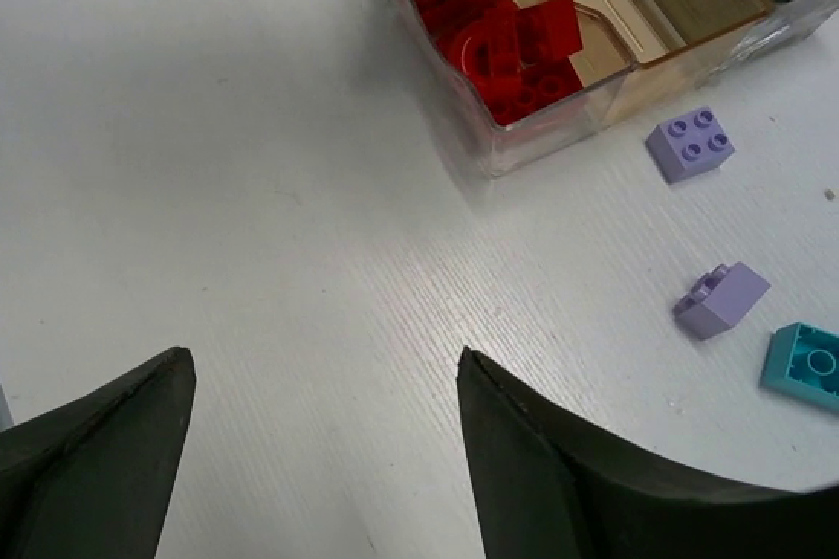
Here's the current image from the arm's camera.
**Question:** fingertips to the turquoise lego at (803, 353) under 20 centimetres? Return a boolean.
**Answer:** False

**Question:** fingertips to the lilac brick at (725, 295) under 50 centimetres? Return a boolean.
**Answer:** True

